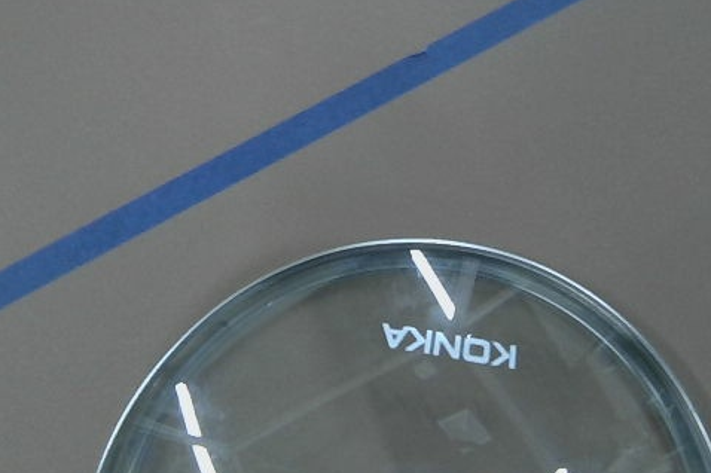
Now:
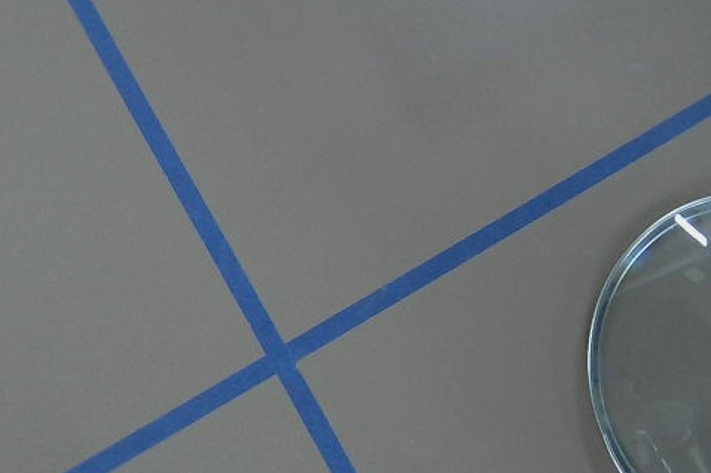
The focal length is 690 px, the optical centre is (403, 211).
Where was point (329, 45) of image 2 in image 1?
out of view
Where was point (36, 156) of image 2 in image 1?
out of view
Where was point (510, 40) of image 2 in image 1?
out of view
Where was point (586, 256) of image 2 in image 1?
[151, 343]
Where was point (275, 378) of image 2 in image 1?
out of view
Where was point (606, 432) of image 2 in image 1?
out of view
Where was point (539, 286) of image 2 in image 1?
[59, 394]
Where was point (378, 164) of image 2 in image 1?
out of view
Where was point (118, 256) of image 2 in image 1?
out of view
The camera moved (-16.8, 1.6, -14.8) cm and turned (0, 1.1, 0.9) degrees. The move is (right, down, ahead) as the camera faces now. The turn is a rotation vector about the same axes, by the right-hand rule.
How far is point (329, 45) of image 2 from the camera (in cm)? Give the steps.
Match in image 1: out of view, so can't triangulate
Depth: about 35.6 cm
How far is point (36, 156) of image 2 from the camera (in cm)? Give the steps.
Match in image 1: out of view, so can't triangulate
Depth: about 33.7 cm
